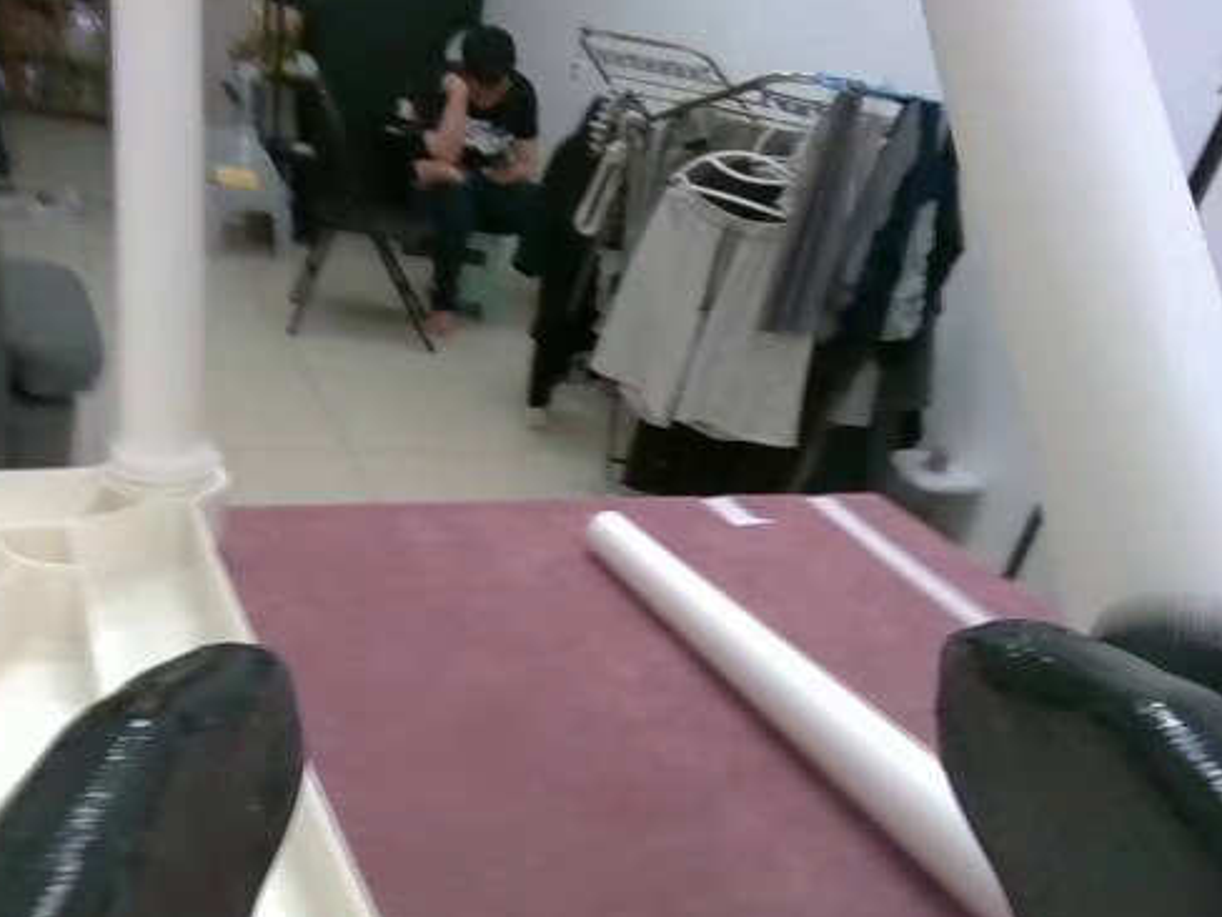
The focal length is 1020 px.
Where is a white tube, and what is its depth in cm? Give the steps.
Location: (867, 755)
Opposite edges: (800, 748), (853, 691)
Size in pixels = sqrt((853 - 800)**2 + (748 - 691)**2) = 78 px
Physical size ~ 3.2 cm
Depth = focal length * physical size / size in pixels = 1020 * 3.2 / 78 = 41.8 cm
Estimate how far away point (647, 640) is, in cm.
50.7
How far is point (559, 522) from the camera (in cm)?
61.7
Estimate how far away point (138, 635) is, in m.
0.39
